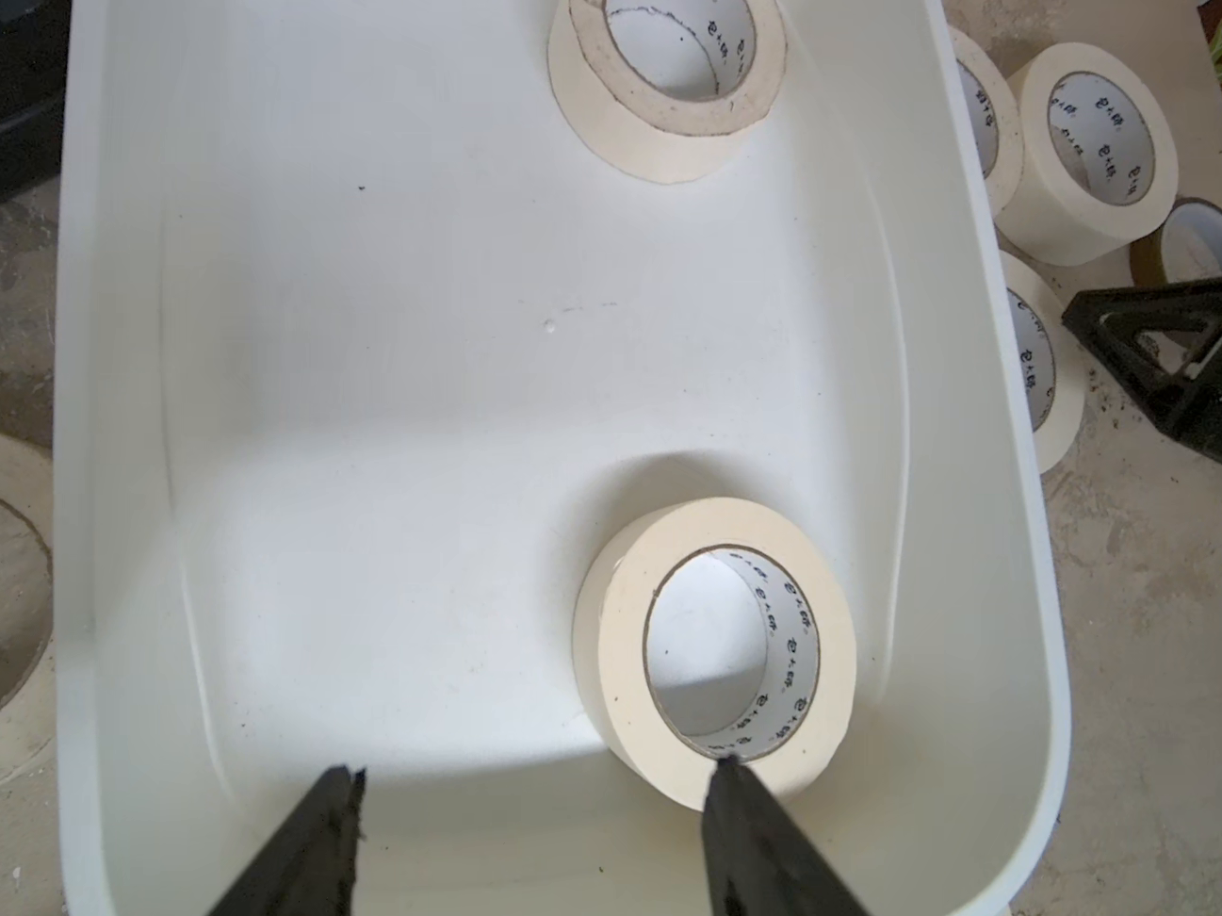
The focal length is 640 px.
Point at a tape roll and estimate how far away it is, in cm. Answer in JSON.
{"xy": [668, 25], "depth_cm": 35.0}
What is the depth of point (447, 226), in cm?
30.0
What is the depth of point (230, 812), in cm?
22.3
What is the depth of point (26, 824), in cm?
22.8
